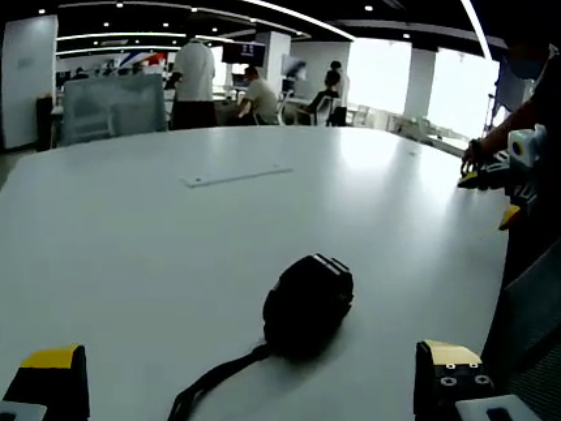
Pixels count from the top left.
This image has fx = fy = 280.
true distance the spot at pixel (43, 325) to the spot at pixel (180, 73) (inches)	114.5
Euclidean the spot at pixel (227, 249)–the spot at pixel (106, 130) (inches)	36.8
which farther the spot at pixel (106, 130) or the spot at pixel (202, 252)	spot at pixel (106, 130)
range the spot at pixel (202, 252) to the spot at pixel (181, 60) (inches)	112.3
closer: the spot at pixel (235, 187) or the spot at pixel (180, 73)	spot at pixel (235, 187)
camera-to-spot at pixel (181, 60) distance (inches)	98.3
